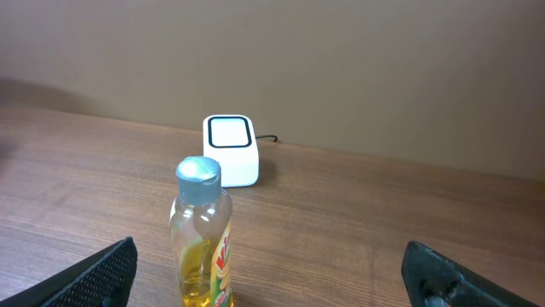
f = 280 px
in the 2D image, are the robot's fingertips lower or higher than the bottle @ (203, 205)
Lower.

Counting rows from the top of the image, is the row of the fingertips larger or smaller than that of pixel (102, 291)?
Smaller.

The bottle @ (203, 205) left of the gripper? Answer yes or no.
Yes.

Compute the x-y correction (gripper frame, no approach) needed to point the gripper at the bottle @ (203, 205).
1.9 inches to the left, then 1.7 inches down.

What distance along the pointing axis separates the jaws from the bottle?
3.5 inches.

